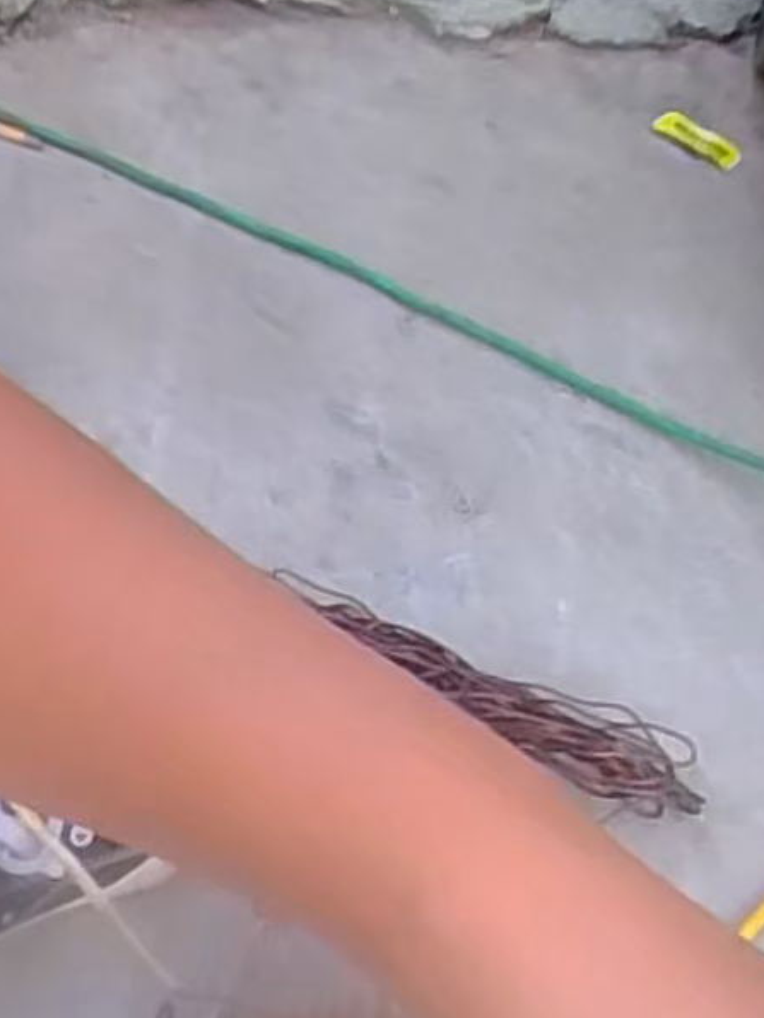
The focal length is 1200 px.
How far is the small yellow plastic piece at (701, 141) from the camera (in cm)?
88.5
